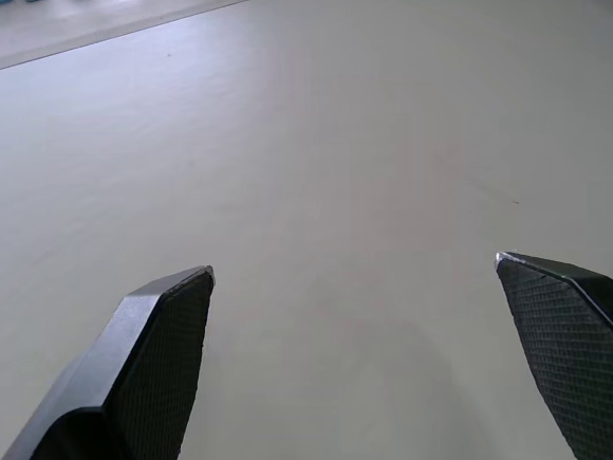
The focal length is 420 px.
<question>Now determine: the point at (128, 190) or the point at (241, 84), which is farther from the camera? Answer in a sentence.</question>
<answer>The point at (241, 84) is the more distant one.</answer>
<question>Work out whether the point at (264, 401) or the point at (111, 181) is the more distant one. Answer in a sentence.</question>
<answer>I'd go with the point at (111, 181).</answer>
<question>Check whether the distance from the camera to the point at (135, 199) is below 9.4 centimetres. True or false?</question>
<answer>false</answer>
<question>Depth estimate for the point at (138, 29), please. No need to be exact. Tell me briefly.</question>
<answer>Roughly 28 centimetres.</answer>
<question>How far is the point at (347, 352) from me, looking through this camera? No need to be exact. Answer in a sentence.</question>
<answer>It's roughly 12 centimetres from the lens.</answer>
